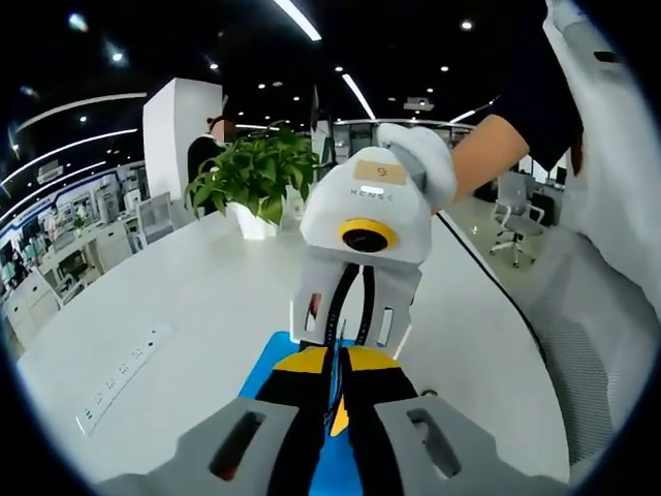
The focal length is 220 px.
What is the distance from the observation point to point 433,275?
0.40m

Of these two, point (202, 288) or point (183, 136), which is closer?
point (202, 288)

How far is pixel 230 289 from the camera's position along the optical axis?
0.40m

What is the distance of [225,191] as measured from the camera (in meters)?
0.50

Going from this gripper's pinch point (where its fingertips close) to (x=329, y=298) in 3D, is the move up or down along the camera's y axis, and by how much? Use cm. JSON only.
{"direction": "up", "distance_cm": 2.5}

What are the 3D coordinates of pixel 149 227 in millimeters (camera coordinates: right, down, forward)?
(-2044, -233, 1755)

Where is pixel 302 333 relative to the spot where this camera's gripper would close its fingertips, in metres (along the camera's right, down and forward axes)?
(-0.025, -0.003, 0.020)

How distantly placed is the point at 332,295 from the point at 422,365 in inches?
6.75

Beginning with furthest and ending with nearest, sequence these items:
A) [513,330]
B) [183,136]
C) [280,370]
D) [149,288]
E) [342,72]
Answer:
[342,72] > [183,136] > [149,288] > [513,330] > [280,370]

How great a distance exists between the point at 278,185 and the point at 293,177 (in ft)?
0.17

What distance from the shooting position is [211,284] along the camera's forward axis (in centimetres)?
41.5

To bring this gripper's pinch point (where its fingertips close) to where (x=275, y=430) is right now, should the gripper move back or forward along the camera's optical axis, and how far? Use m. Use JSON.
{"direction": "back", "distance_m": 0.073}

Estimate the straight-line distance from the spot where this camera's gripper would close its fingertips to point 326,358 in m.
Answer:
0.02

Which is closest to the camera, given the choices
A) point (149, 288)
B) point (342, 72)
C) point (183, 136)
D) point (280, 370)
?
point (280, 370)

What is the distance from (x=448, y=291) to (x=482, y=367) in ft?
0.55

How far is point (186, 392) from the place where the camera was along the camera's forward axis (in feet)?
0.59

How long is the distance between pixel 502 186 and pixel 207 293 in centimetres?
246.6

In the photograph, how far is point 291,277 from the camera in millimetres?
430

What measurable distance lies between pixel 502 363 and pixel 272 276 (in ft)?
1.43

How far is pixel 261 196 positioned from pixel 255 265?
181 mm

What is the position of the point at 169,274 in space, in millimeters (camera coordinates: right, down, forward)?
(-441, 68, 461)

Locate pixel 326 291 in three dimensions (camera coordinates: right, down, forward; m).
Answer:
(-0.005, 0.029, 0.145)

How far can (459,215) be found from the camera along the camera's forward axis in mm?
3230

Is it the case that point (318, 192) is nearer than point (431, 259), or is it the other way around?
point (318, 192)

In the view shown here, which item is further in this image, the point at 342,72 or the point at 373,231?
the point at 342,72

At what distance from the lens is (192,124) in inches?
90.47

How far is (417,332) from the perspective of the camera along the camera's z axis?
0.896 ft
